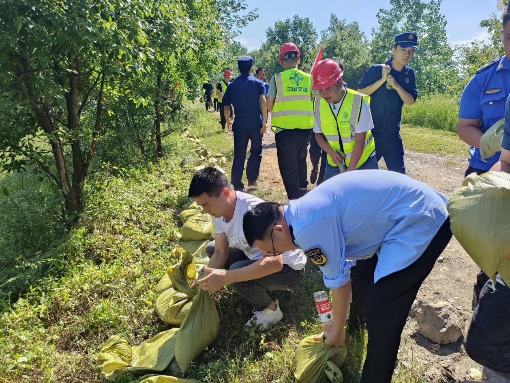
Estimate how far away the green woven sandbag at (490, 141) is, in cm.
174.5
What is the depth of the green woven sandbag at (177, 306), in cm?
229.9
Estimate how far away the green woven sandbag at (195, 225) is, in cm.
333.4
